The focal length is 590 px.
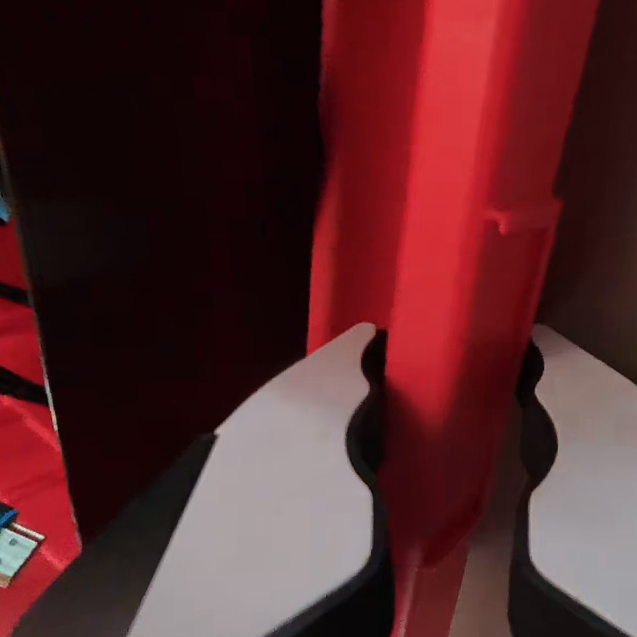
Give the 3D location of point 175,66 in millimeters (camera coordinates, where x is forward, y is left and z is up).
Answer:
(130, 25, 48)

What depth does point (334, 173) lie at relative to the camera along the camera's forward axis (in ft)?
0.529

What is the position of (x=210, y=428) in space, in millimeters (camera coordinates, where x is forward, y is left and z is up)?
(170, 27, -31)

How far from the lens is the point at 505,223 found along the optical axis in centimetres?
8.6

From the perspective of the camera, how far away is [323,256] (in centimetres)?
17.3

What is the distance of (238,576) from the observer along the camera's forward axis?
0.237ft

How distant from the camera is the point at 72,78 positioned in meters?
0.119

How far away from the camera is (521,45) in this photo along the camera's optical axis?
0.251 feet

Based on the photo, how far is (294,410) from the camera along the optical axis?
0.331ft

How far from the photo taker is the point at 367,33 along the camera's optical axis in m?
0.142

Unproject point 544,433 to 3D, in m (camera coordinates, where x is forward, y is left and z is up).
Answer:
(0.090, -0.038, -0.019)

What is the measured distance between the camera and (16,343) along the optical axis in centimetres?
30.2
